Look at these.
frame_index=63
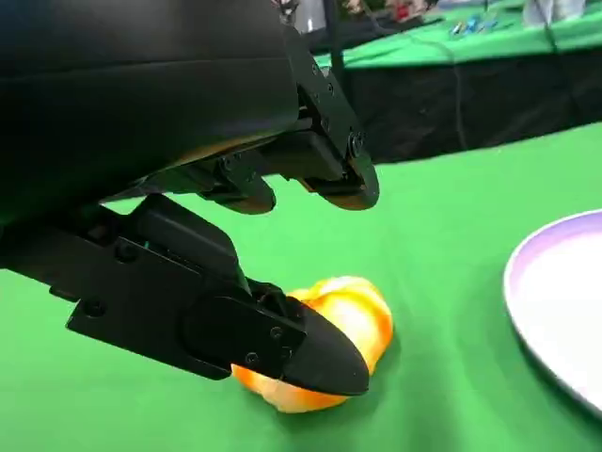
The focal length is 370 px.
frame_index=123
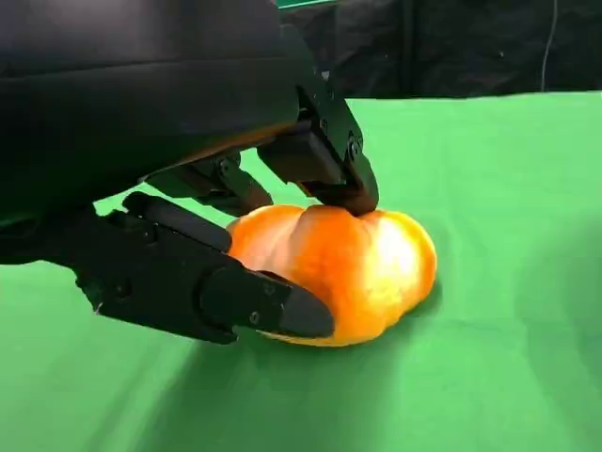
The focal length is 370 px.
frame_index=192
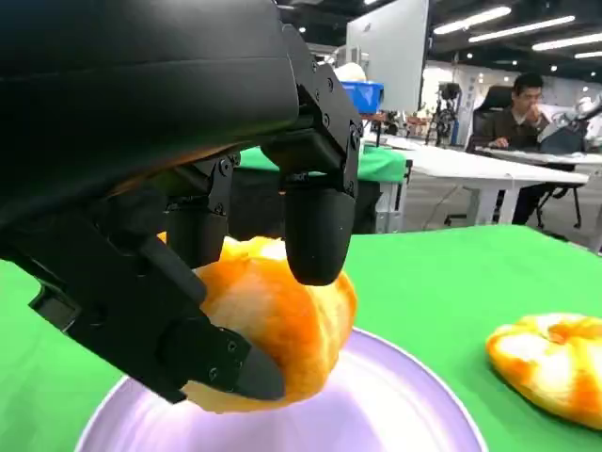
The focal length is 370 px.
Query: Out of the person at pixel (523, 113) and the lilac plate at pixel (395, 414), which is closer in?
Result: The lilac plate is in front.
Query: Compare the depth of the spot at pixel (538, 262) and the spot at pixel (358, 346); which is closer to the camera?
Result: The closer one is the spot at pixel (358, 346).
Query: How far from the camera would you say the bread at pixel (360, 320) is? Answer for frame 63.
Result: The depth is 215 mm.
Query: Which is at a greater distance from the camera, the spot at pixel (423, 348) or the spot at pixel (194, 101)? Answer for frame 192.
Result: The spot at pixel (423, 348) lies farther out.
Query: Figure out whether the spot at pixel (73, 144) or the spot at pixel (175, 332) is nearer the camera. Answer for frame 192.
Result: Going with the spot at pixel (73, 144).
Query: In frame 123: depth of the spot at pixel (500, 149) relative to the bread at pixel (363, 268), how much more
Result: The spot at pixel (500, 149) is farther by 163 mm.
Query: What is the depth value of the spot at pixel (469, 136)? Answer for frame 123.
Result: 324 mm.
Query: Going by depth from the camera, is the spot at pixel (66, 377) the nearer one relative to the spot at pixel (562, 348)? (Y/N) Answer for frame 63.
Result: N
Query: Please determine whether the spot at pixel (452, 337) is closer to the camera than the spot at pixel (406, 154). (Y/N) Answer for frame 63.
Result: Y
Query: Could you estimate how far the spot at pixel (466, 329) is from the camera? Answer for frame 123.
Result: It's about 158 mm away.
